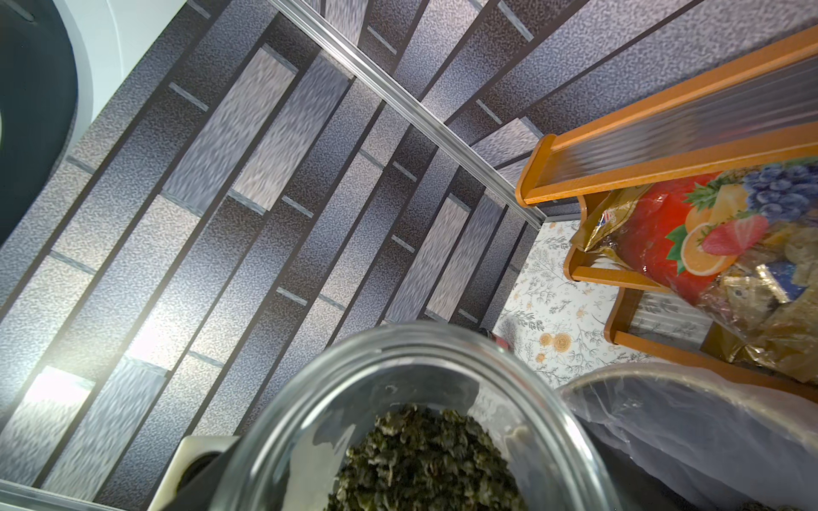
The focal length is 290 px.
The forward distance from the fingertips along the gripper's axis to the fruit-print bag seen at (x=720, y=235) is 18.3 cm.
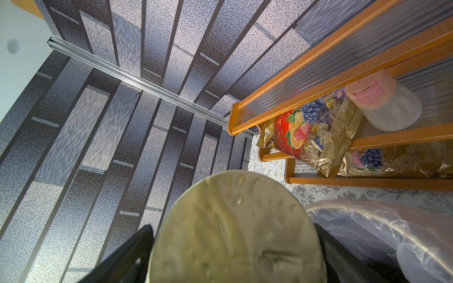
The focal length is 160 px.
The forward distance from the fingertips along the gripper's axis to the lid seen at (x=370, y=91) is 16.5 cm.
